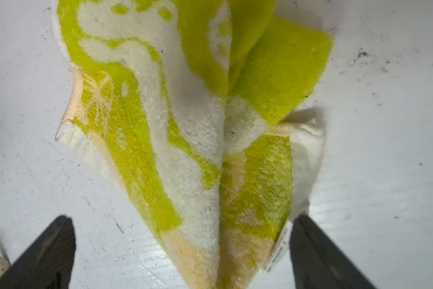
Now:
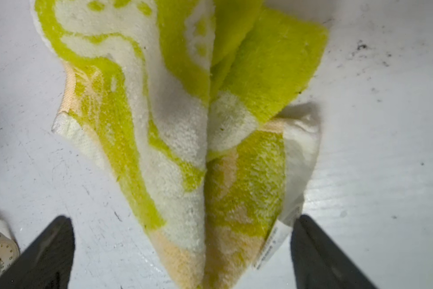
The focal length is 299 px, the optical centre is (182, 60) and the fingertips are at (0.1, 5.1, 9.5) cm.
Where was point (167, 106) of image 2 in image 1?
[188, 104]
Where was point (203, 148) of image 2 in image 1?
[221, 146]
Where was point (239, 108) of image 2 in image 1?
[249, 112]
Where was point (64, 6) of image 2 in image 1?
[88, 9]
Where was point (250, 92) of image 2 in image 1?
[260, 96]
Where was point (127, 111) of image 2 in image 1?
[141, 115]
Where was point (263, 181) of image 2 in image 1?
[272, 183]
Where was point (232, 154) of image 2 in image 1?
[240, 158]
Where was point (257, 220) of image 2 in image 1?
[267, 222]
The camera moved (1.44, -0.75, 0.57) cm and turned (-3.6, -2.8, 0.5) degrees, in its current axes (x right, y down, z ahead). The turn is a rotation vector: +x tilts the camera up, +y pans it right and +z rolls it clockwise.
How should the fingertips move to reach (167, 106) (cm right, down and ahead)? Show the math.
Match in image 1: (188, 104)
Lens distortion: small
Without the rotation = (188, 104) rotated by (3.6, 2.8, -0.5) degrees = (203, 85)
Parallax in x = 203 - 167 = 36 px
Pixels from centre = 203 - 182 = 21 px
Depth = (focal length · move right - pixels from centre · move ahead) / parallax = (299 · 1.44 - 21 · 0.57) / 36 = (430.56 - 11.97) / 36 = 418.59 / 36 = 11.6 cm
Right of the camera = (x - centre x) · depth / focal length = (167 - 182) · 11.6 / 299 = -0.6 cm
Down from the camera = (y - centre y) · depth / focal length = (106 - 60) · 11.6 / 299 = 1.8 cm
From the fingertips = (right, down, depth) - fingertips = (-0.6, 1.8, 11.6) - (0.1, 5.1, 9.5) = (-0.7, -3.3, 2.1) cm
If I closed now, would that point be between the fingertips? no
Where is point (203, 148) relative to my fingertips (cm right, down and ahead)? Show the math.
Match in image 1: (221, 146)
Lens distortion: small
Without the rotation = (221, 146) rotated by (3.6, 2.8, -0.5) degrees = (236, 126)
Parallax in x = 236 - 203 = 33 px
Pixels from centre = 236 - 182 = 54 px
Depth = (focal length · move right - pixels from centre · move ahead) / parallax = (299 · 1.44 - 54 · 0.57) / 33 = (430.56 - 30.78) / 33 = 399.78 / 33 = 12.1 cm
Right of the camera ≈ 0.9 cm
Down from the camera ≈ 3.3 cm
From the fingertips = (right, down, depth) - fingertips = (0.9, 3.3, 12.1) - (0.1, 5.1, 9.5) = (0.8, -1.8, 2.6) cm
If I closed now, would that point be between the fingertips? no
